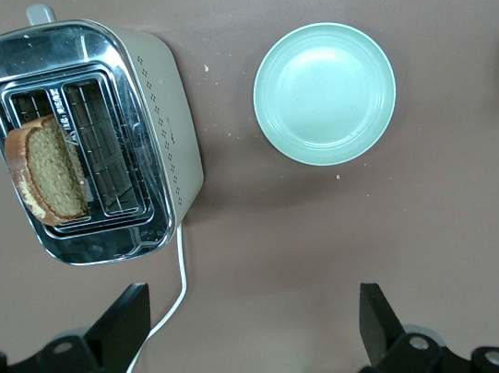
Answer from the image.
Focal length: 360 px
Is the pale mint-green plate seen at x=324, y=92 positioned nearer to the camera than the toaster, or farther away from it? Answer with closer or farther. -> farther
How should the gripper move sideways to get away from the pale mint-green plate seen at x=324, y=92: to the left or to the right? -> left
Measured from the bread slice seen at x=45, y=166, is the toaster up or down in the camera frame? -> up
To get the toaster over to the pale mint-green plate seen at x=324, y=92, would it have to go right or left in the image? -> right
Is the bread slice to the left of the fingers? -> Yes
